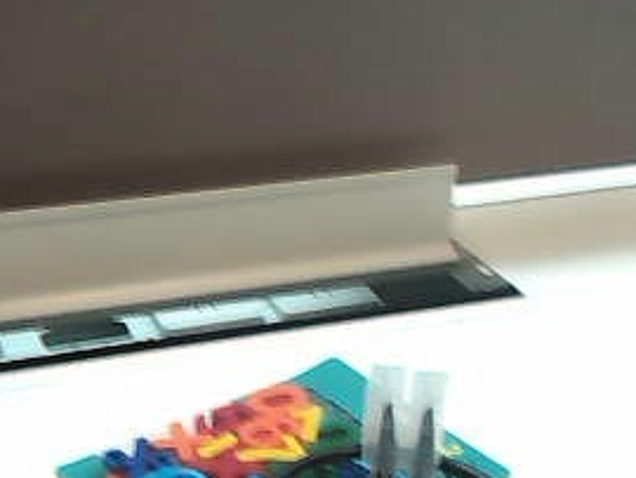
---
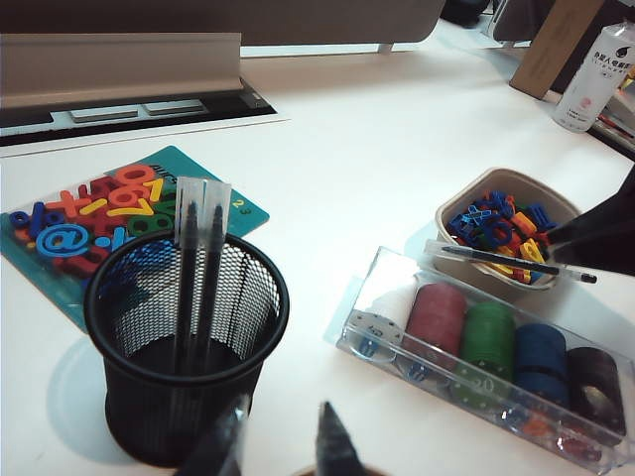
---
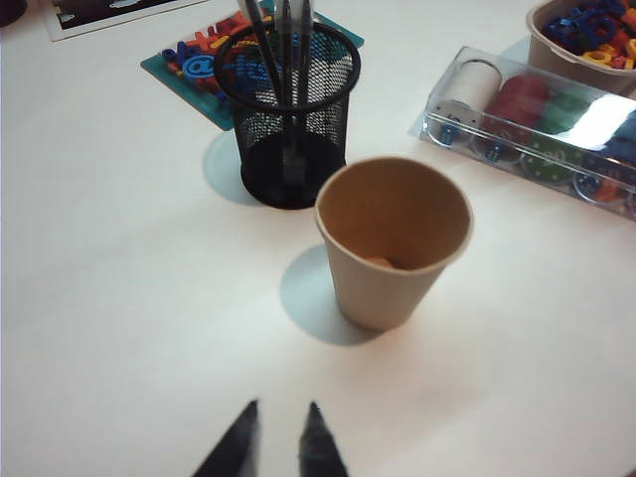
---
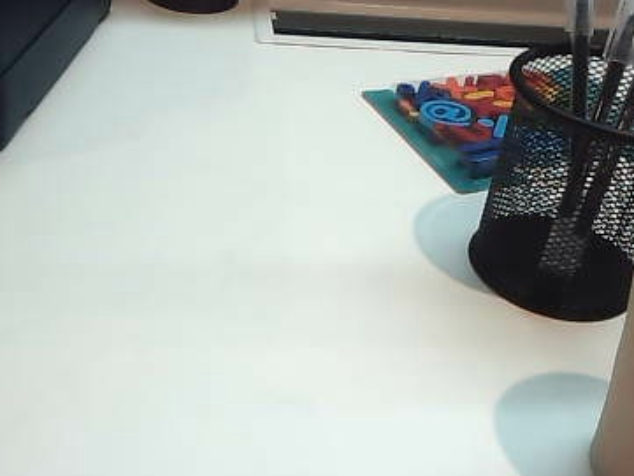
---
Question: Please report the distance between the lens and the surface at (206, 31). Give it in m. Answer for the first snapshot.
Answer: 0.661

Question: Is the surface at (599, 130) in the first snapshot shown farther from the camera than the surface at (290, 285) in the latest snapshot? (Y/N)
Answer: Y

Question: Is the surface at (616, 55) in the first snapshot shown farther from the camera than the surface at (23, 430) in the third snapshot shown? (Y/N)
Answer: Y

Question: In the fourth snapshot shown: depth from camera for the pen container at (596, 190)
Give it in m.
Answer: 0.327

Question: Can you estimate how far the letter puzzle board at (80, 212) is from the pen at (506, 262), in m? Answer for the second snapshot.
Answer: 0.330

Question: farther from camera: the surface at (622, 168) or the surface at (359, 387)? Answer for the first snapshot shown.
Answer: surface at (622, 168)

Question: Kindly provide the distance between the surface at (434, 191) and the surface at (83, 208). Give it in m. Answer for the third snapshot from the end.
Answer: 0.351

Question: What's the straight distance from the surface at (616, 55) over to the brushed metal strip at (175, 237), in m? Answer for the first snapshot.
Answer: 0.347

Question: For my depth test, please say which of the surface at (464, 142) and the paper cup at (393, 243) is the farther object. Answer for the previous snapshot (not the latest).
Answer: surface at (464, 142)

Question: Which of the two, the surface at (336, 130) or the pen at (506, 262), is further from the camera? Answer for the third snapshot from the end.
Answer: surface at (336, 130)

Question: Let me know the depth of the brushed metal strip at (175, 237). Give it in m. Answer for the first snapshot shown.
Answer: 0.673

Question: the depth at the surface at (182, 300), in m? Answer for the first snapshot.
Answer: 0.655

